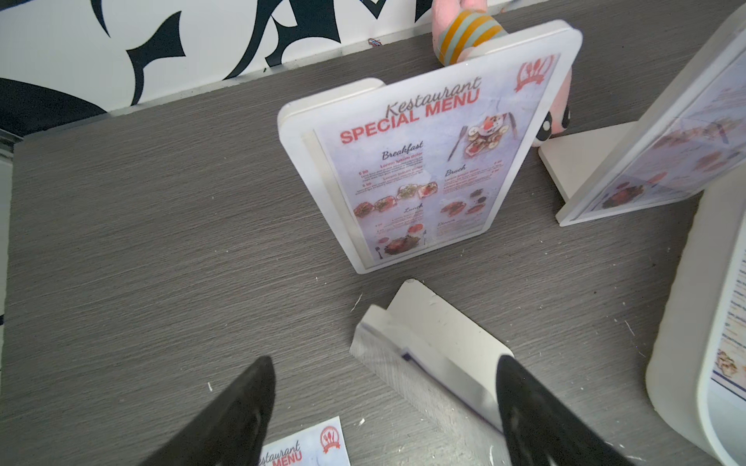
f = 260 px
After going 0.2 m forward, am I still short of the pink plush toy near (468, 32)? Yes.
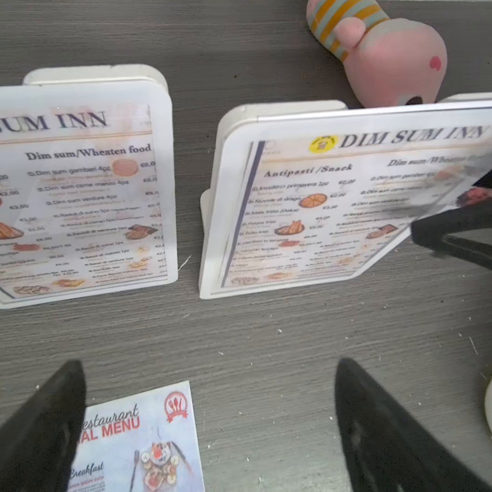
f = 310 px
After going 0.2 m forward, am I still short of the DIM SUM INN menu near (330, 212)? No.
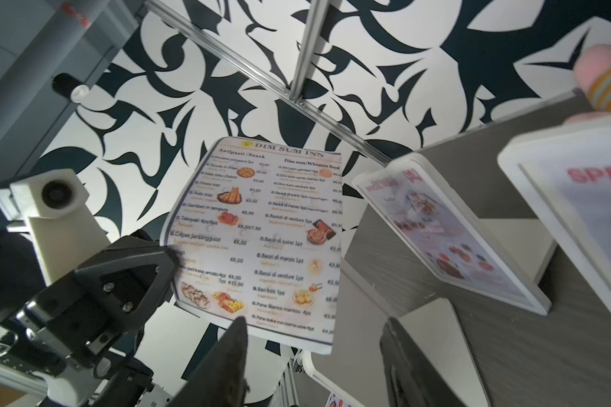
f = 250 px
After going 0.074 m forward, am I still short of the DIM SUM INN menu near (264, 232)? Yes.
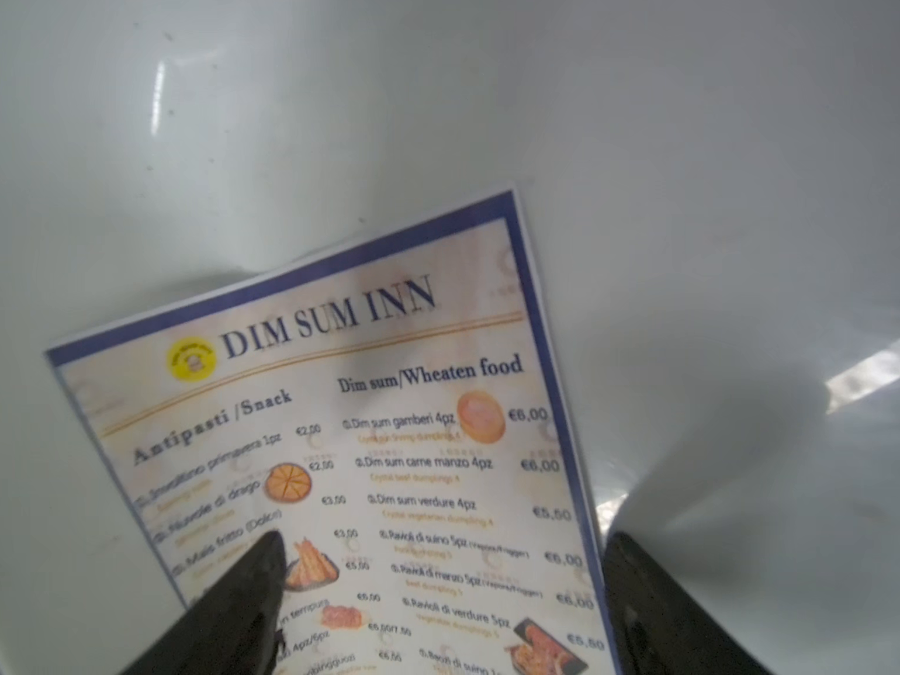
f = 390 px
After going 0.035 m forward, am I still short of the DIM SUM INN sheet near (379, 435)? No.
